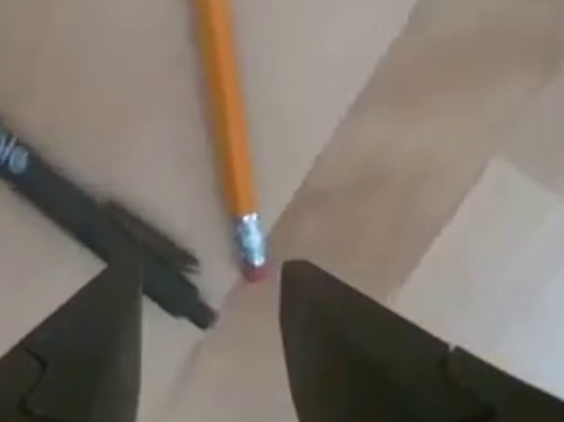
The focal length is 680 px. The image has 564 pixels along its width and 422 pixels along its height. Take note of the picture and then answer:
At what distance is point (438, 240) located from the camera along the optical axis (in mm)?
203

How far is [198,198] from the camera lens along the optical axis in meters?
0.167

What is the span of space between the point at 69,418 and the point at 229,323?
123 mm

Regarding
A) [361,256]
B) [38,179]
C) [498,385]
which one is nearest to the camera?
[498,385]

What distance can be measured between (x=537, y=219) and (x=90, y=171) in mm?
134

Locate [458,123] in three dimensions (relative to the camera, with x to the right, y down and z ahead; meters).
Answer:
(0.046, -0.024, 0.193)

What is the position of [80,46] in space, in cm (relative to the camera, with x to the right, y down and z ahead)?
(-4.4, -3.6, 14.2)

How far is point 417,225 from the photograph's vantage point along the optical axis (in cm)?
19.9

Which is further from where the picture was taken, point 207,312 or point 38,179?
point 207,312

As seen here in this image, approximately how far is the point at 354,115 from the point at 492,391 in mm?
115

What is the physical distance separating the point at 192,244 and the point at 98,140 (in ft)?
0.121

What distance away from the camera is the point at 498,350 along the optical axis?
22.9cm

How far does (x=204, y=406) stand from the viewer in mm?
189

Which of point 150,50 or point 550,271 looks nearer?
point 150,50

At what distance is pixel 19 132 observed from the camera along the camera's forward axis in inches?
5.60

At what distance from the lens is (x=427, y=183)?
195mm

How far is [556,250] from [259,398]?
0.101 meters

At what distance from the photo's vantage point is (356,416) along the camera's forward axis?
0.264ft

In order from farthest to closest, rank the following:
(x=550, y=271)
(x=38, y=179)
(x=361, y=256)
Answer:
(x=550, y=271)
(x=361, y=256)
(x=38, y=179)

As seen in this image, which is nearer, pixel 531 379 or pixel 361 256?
pixel 361 256

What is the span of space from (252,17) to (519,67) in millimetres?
78

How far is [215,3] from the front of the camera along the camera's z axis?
0.148m

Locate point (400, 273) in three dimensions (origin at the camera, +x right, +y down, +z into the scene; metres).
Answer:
(0.032, 0.017, 0.202)
